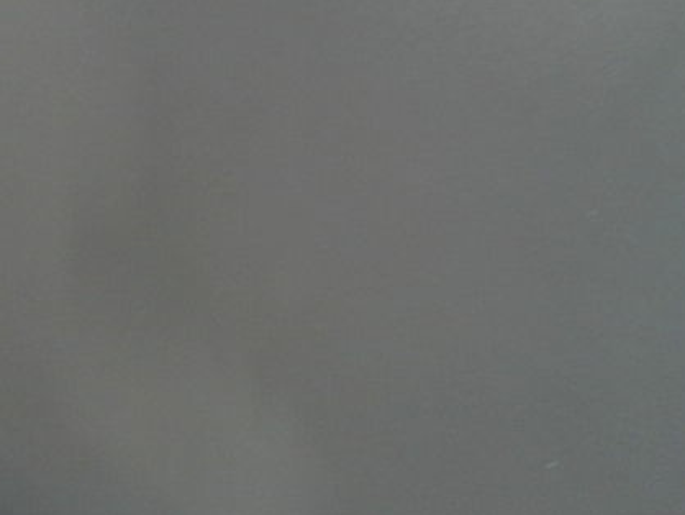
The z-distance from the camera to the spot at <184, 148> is 24.0 centimeters.
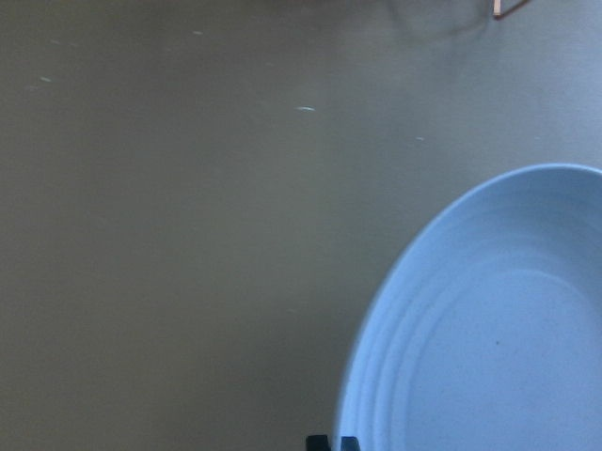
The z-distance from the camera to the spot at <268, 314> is 23.7 centimeters.
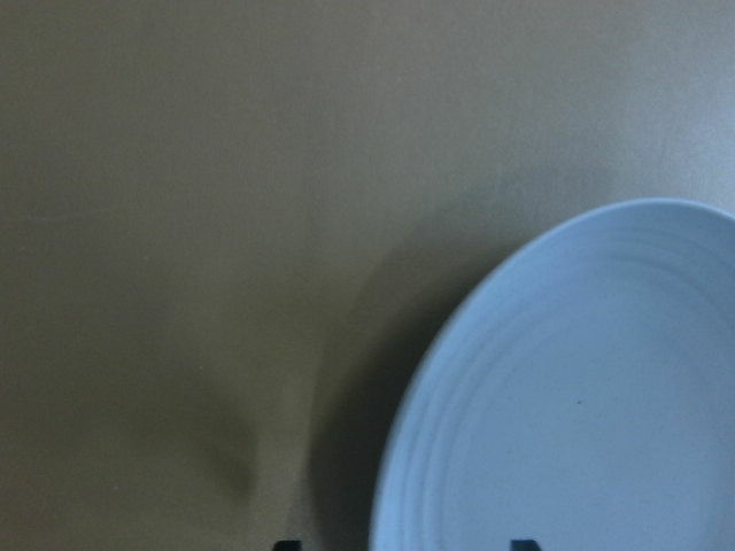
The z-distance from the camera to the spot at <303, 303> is 17.1 centimeters.
